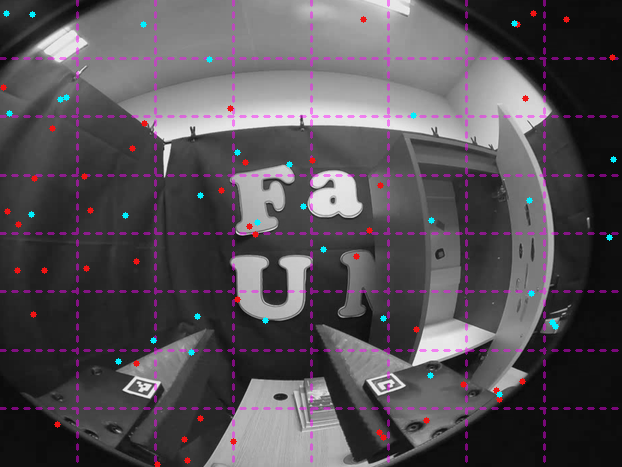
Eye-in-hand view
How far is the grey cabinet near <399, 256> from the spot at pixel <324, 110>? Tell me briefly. ~137.6 centimetres
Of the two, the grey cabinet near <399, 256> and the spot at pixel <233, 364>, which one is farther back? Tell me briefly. The more distant is the spot at pixel <233, 364>.
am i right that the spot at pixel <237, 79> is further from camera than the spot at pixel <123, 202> yes
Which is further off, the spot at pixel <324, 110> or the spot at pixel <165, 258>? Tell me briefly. Looks like the spot at pixel <324, 110>.
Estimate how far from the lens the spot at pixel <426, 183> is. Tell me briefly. Looks like 77.5 centimetres.
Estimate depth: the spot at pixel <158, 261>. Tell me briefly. I'd say 72.1 centimetres.
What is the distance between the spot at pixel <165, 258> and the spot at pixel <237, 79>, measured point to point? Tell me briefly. Around 182.1 centimetres, point to point.
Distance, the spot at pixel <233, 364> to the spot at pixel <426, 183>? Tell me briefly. ~124.9 centimetres
